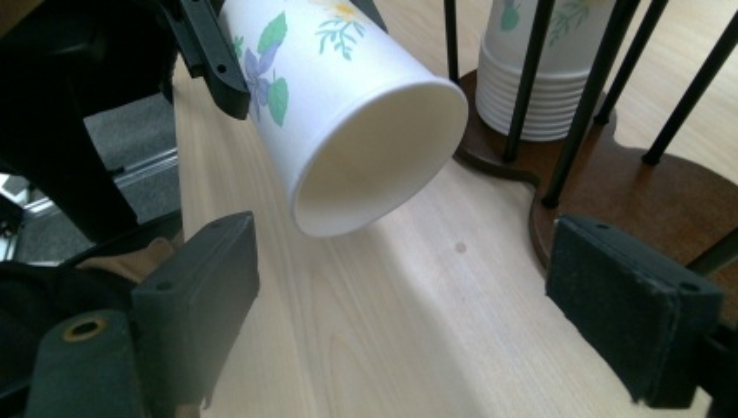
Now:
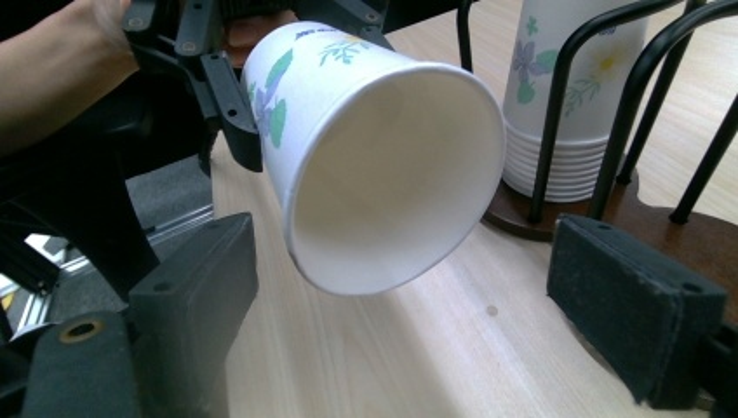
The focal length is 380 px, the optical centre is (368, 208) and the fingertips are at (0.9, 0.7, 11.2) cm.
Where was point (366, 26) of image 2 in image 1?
out of view
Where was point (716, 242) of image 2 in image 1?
[683, 183]
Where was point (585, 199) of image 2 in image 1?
[561, 138]
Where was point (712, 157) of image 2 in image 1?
[689, 99]
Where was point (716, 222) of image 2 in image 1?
[686, 163]
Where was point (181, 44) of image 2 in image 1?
out of view
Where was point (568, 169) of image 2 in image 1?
[546, 105]
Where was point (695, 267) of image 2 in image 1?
[660, 207]
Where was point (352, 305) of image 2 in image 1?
[321, 243]
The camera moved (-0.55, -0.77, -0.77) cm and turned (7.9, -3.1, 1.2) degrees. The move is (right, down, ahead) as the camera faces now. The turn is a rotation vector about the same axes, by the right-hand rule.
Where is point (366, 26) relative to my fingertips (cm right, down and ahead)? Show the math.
In image 1: out of view, so can't triangulate
Estimated depth ≈ 15.7 cm
Right of the camera = (x - centre x) * depth / focal length = (366 - 368) * 15.7 / 380 = -0.1 cm
Down from the camera = (y - centre y) * depth / focal length = (26 - 208) * 15.7 / 380 = -7.5 cm
Offset = (right, down, depth) - fingertips = (-0.1, -7.5, 15.7) - (0.9, 0.7, 11.2) = (-1.0, -8.2, 4.5) cm
Between the fingers? no
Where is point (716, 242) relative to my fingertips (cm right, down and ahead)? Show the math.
In image 1: (683, 183)
Lens distortion: small, but the point shifts too little to triangulate reliably
Estimated depth ≈ 19.4 cm
Right of the camera ≈ 18.0 cm
Down from the camera ≈ 1.8 cm
Offset = (right, down, depth) - fingertips = (18.0, 1.8, 19.4) - (0.9, 0.7, 11.2) = (17.1, 1.1, 8.2) cm
Between the fingers? no
